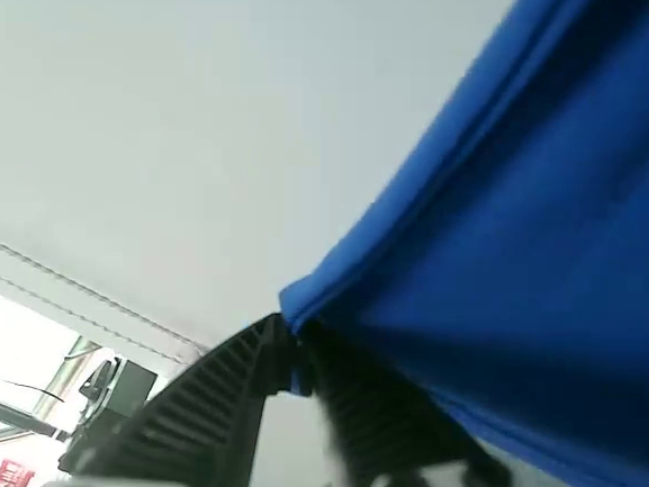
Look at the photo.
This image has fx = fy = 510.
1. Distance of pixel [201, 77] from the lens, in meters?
about 0.500 m
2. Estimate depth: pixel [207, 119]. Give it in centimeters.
about 52.7 cm
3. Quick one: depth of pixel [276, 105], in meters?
about 0.508 m
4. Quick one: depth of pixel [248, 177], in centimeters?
about 56.1 cm
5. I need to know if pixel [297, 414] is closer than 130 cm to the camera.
yes
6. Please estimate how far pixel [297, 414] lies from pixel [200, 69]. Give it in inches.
about 17.4 in
